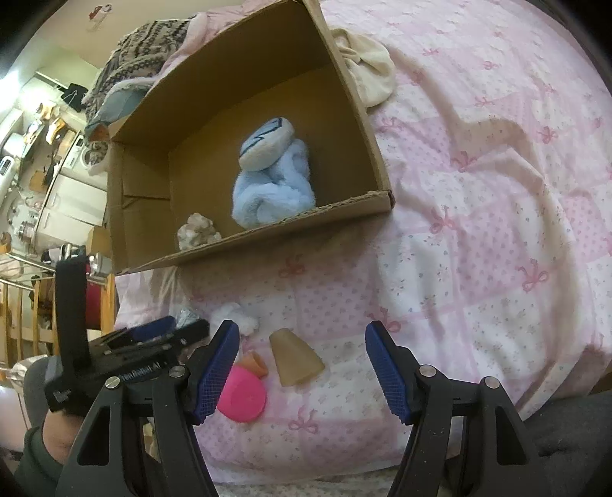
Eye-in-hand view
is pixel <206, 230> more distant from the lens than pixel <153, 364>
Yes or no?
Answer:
Yes.
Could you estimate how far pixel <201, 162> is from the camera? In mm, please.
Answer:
263 mm.
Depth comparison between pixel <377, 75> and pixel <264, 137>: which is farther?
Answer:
Pixel <377, 75>.
